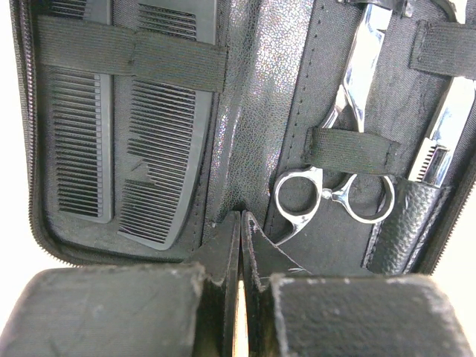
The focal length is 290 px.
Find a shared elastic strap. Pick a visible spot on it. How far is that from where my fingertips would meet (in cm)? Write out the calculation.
Where the fingertips would meet: at (241, 218), depth ≈ 14.9 cm
Shared elastic strap: at (79, 44), depth ≈ 11.8 cm
Ahead = object depth - fingertip depth = 11.8 - 14.9 = -3.1 cm
Right of the fingertips ≈ -6.6 cm
Down from the fingertips ≈ -7.4 cm
Total distance = √(ahead² + right² + down²) = √((-3.1)² + (-6.6)² + (-7.4)²) = 10.4 cm
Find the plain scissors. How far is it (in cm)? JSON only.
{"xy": [354, 88], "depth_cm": 12.0}
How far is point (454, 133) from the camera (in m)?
0.121
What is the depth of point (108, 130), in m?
0.136
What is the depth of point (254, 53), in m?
0.122
